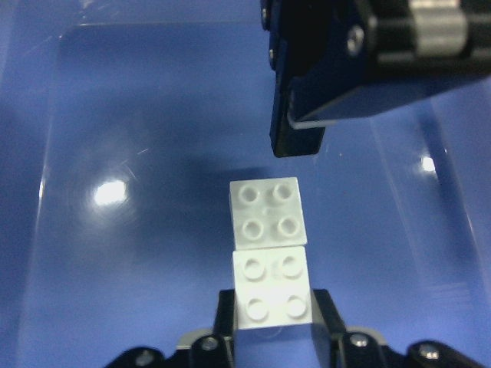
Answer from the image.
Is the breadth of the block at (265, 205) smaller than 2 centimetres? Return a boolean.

False

